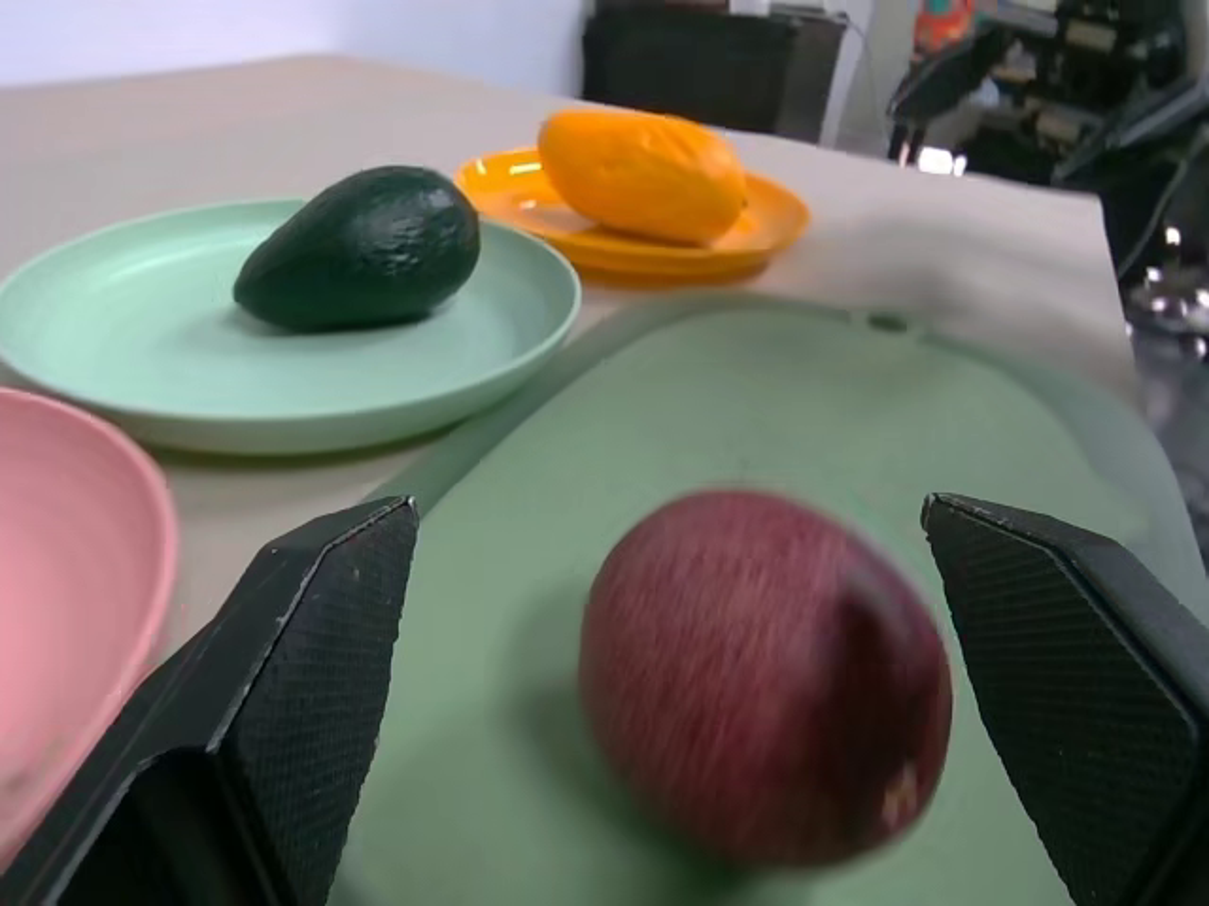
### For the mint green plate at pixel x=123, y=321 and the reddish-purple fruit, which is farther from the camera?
The mint green plate.

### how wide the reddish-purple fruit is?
5.8 centimeters.

